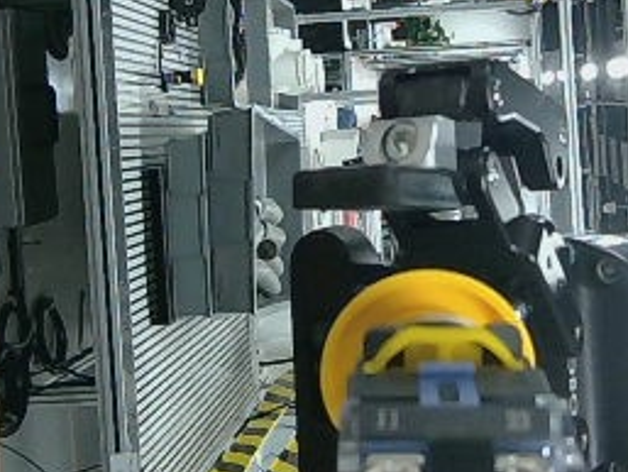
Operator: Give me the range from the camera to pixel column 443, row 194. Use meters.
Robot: 0.211 meters
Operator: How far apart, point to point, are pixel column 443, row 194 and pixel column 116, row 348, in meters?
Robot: 1.899 meters
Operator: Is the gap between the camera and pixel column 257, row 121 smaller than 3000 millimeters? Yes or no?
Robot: yes
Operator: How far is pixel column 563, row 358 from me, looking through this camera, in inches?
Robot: 10.0 inches
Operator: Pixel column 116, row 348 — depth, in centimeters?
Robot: 206.0 centimeters
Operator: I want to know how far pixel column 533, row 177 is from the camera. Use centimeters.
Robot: 25.7 centimeters
